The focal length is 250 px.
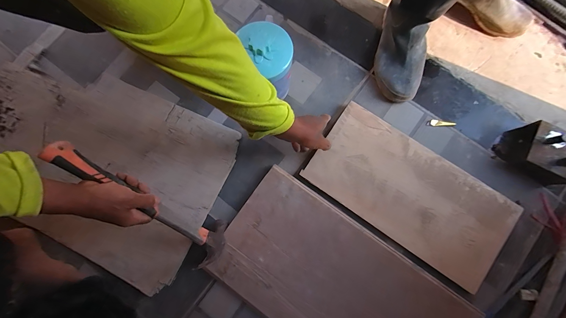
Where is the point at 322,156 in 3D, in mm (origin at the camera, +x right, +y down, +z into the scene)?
(88, -5, 565)

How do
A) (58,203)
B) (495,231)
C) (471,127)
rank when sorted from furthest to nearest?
(471,127) → (495,231) → (58,203)

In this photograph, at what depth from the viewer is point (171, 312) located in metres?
0.537

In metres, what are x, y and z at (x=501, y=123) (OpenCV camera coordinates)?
(0.496, -0.080, 0.569)

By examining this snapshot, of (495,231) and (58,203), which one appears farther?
(495,231)

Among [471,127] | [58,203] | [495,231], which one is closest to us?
[58,203]

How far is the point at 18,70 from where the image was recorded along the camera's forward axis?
1.952 ft

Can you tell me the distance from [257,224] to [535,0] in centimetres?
90.3

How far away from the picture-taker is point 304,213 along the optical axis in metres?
0.540

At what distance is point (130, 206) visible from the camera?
386mm

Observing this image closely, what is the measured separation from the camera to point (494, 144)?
561 mm

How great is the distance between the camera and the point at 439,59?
0.607m

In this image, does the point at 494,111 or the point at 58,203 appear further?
the point at 494,111

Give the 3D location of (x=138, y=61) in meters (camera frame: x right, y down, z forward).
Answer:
(-0.353, -0.238, 0.612)

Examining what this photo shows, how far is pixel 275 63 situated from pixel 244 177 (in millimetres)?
251

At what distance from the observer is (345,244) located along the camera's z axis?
1.732 feet

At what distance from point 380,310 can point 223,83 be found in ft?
1.672

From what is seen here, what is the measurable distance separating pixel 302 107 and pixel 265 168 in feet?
0.572

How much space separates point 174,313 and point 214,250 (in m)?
0.194

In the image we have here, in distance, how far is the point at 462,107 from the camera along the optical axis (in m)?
0.581

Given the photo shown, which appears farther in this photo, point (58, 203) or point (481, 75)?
point (481, 75)

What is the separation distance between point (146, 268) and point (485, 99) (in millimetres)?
843

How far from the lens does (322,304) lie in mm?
514
